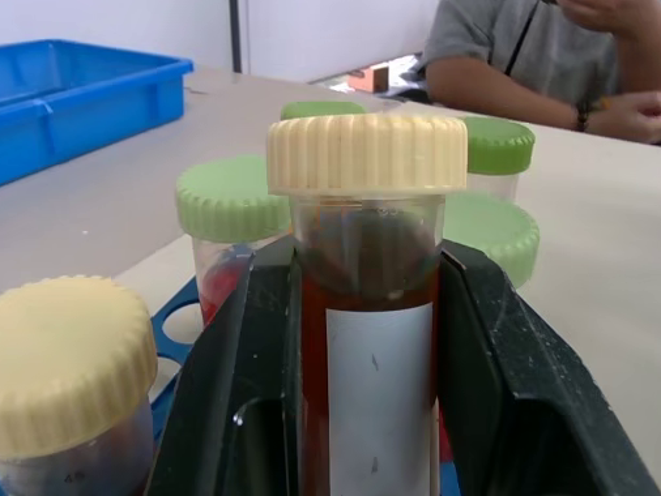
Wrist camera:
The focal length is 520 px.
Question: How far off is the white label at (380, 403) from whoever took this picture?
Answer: 0.079 meters

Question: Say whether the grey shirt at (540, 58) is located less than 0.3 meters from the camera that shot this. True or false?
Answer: false

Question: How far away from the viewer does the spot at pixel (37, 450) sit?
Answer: 0.088 meters

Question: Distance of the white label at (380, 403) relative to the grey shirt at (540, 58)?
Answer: 0.878 meters

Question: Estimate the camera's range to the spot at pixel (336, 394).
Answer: 0.079 meters

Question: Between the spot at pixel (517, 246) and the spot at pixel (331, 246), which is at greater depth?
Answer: the spot at pixel (517, 246)

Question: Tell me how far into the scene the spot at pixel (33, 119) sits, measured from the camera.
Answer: 0.383 meters

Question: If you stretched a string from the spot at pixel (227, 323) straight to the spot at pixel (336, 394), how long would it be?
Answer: 0.021 meters

